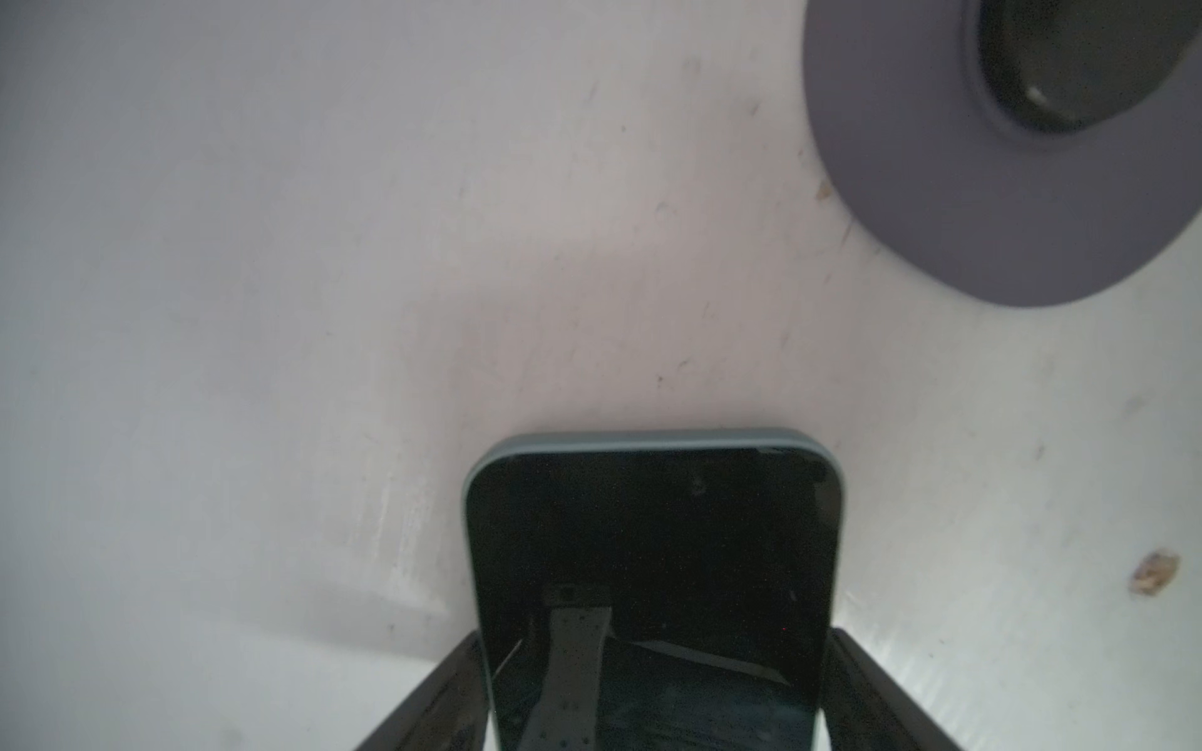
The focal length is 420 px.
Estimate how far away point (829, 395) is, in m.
0.083
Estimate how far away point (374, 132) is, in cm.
7.0
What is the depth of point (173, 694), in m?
0.094
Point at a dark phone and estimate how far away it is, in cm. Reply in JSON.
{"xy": [650, 552], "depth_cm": 8.1}
